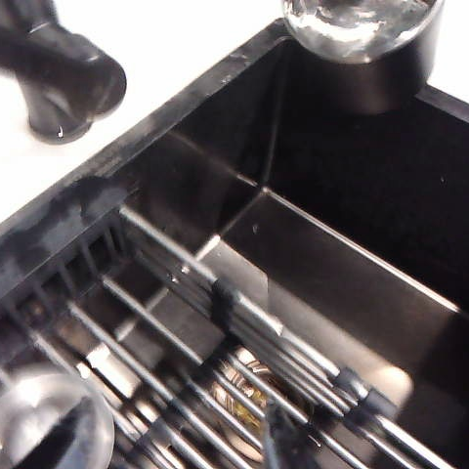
* **measured fingertip distance to the faucet:** 204 millimeters
